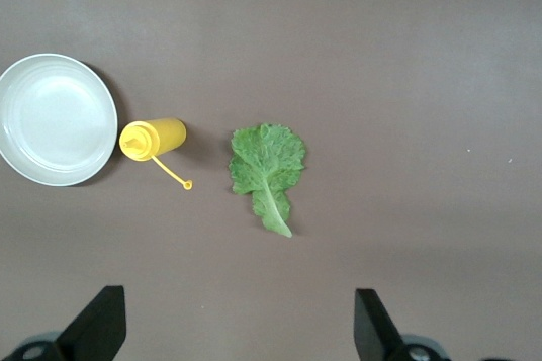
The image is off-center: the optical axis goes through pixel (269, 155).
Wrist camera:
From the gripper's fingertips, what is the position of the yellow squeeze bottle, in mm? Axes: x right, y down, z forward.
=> -135, -80, 303
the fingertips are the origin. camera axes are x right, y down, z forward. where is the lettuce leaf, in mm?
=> 5, -44, 424
